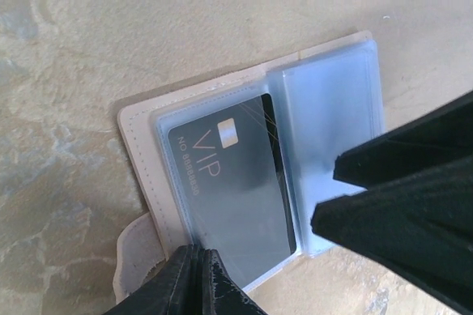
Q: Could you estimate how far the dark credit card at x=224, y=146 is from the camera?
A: 151mm.
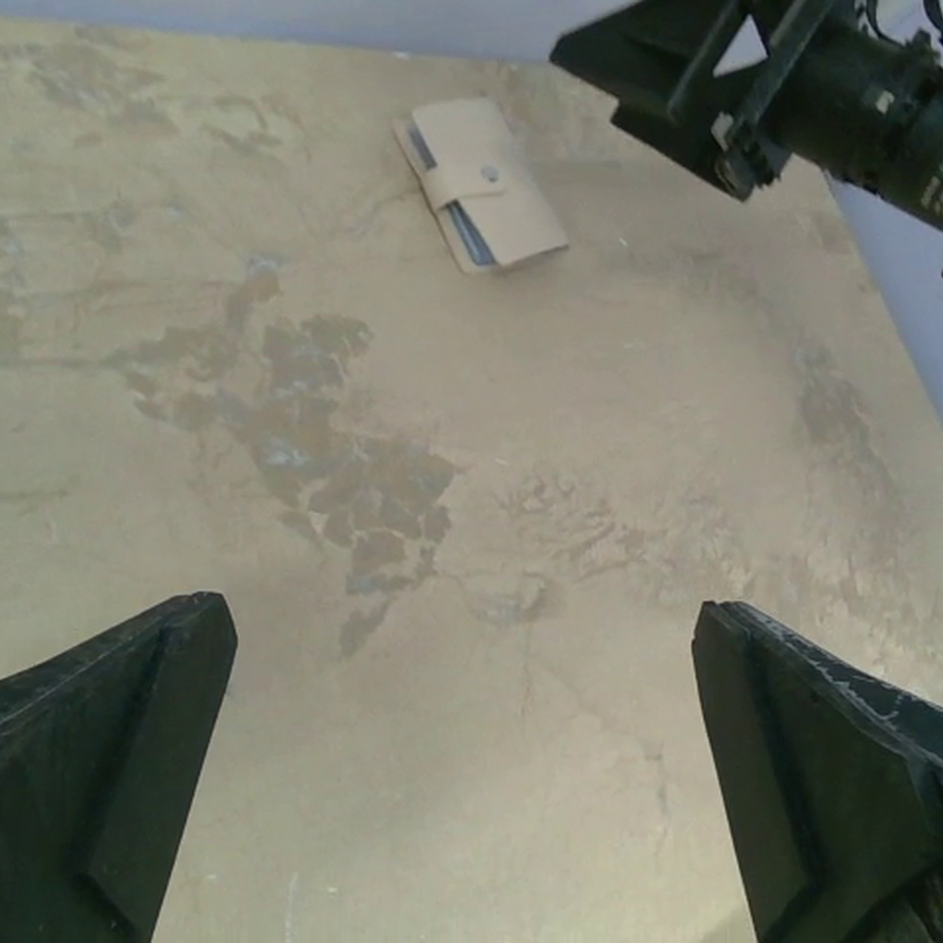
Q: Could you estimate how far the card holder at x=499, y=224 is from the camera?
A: 489mm.
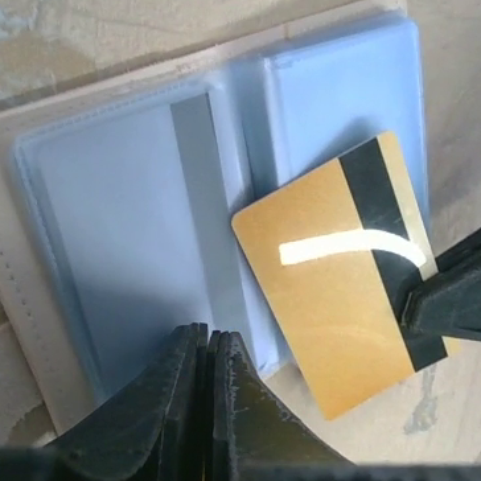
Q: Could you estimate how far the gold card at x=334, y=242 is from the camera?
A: 167mm.
